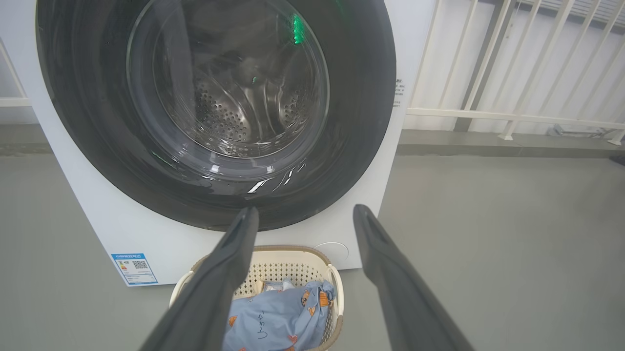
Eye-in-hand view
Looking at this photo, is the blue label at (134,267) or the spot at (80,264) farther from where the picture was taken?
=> The spot at (80,264).
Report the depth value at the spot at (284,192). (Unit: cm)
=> 42.6 centimetres.
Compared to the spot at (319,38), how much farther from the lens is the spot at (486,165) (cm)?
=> 91.1 centimetres.
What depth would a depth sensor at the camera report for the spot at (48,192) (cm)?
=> 83.0 centimetres.
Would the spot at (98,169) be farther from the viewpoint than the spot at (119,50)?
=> Yes.
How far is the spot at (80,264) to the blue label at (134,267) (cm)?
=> 23.1 centimetres.
